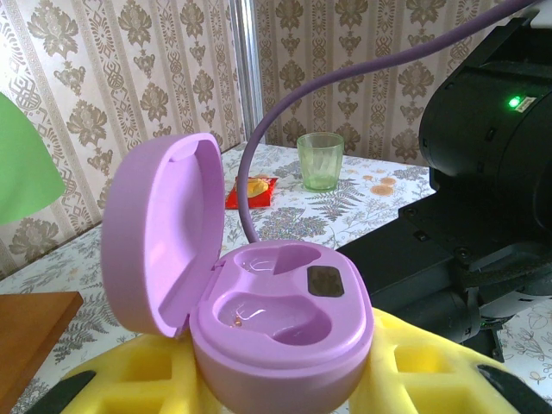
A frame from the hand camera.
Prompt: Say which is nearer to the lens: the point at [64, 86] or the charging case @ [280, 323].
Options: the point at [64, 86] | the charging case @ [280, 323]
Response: the charging case @ [280, 323]

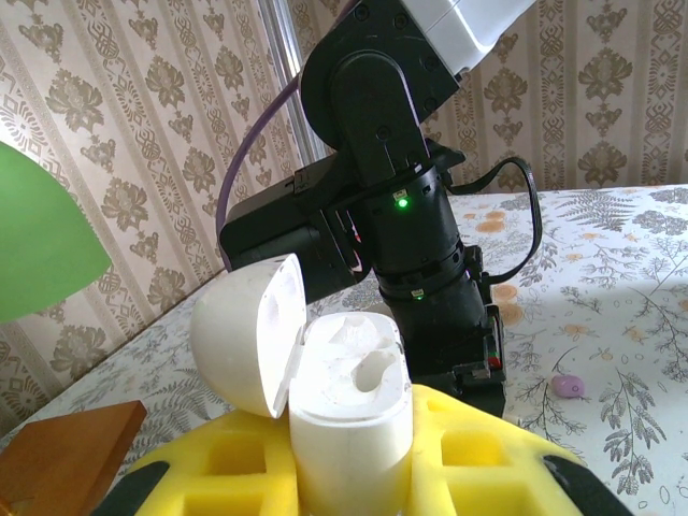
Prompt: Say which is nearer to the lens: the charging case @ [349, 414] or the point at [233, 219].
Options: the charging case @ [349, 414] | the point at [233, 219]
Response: the charging case @ [349, 414]

